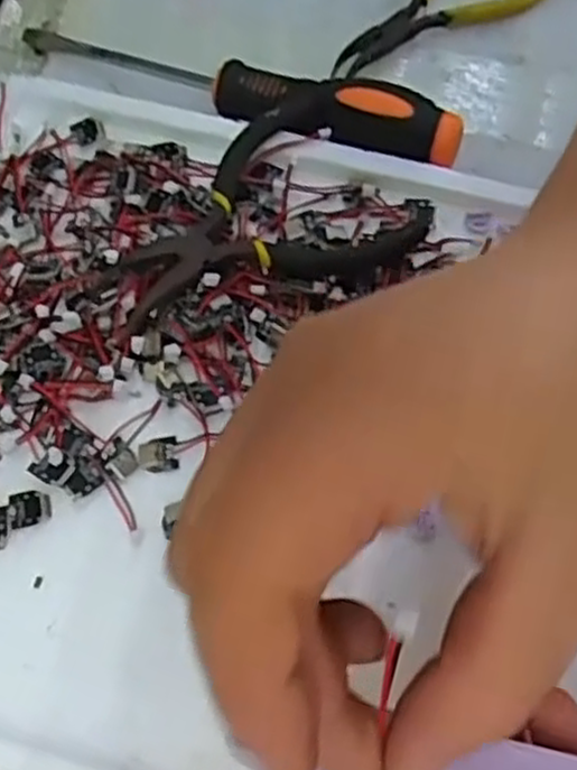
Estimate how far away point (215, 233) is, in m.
0.301
